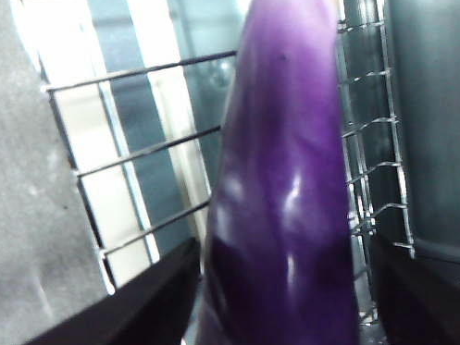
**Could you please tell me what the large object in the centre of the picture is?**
It looks like an eggplant.

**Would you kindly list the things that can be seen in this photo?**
The photo shows a shiny purple eggplant, a metal wire basket or rack, a grey surface, and dark blurry gripper fingers at the bottom.

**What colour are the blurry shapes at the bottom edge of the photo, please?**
The blurry shapes at the bottom edge are black or very dark grey.

